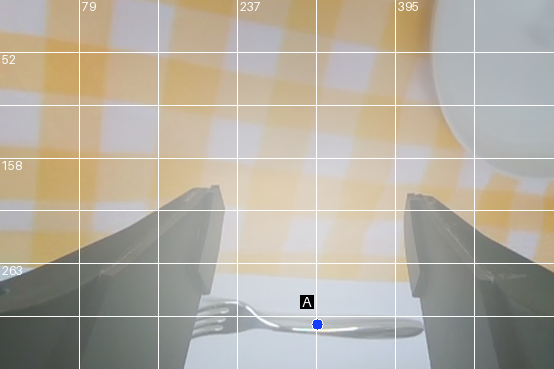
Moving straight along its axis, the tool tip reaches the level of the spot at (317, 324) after 4.7 centimeters.
